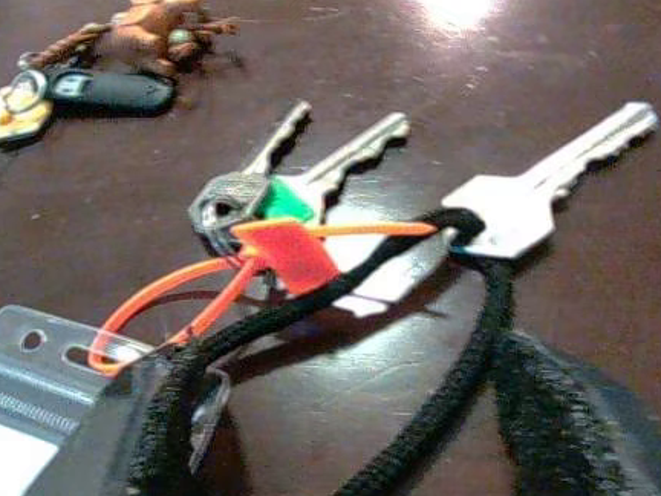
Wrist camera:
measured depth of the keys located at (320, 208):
150mm
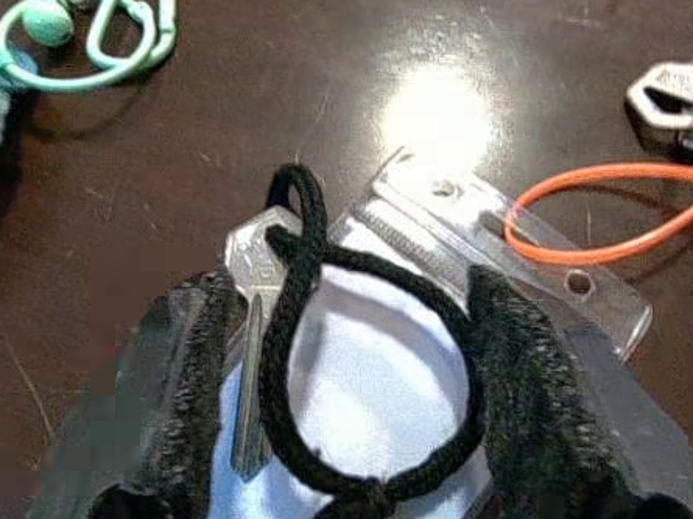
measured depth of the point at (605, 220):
154mm
